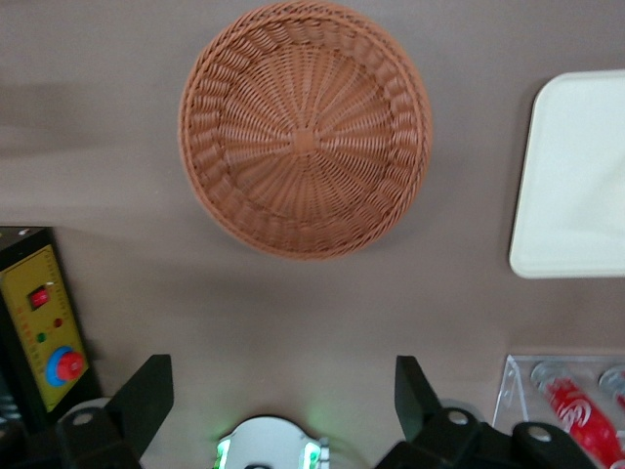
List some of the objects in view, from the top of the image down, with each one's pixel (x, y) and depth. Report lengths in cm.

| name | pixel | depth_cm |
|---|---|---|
| brown wicker basket | [306, 127] | 47.2 |
| white plastic tray | [570, 222] | 51.2 |
| yellow black control box | [46, 370] | 54.5 |
| clear plastic container | [520, 398] | 62.9 |
| red soda bottle | [581, 417] | 49.6 |

